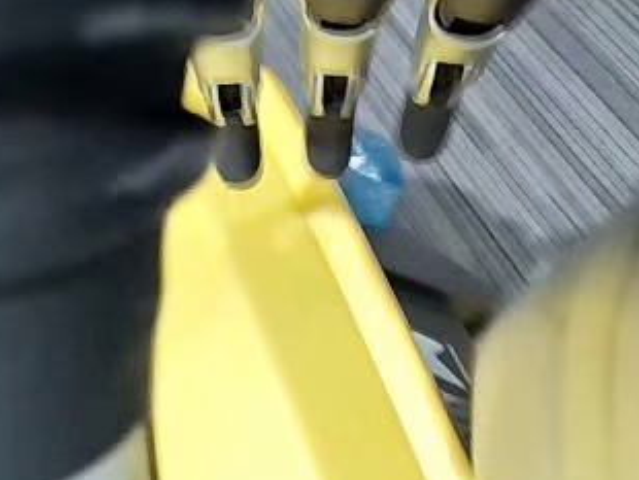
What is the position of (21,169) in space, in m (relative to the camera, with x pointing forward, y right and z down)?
(0.045, -0.022, -0.005)

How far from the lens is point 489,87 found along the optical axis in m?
0.608

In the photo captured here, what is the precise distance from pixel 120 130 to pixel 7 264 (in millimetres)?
14

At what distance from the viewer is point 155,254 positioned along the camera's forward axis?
0.206 feet

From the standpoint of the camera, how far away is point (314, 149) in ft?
0.605

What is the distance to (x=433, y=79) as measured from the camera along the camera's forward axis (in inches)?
6.40

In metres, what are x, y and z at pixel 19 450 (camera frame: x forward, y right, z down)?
(0.054, -0.026, 0.018)

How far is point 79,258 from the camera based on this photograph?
0.170 ft

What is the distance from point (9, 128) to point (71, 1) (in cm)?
1.0

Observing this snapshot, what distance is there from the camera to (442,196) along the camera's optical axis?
0.614m

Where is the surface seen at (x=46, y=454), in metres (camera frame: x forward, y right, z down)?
(0.055, -0.024, 0.019)

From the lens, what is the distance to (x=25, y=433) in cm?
5.3

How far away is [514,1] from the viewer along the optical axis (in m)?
0.111

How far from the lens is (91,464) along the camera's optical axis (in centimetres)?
5.9
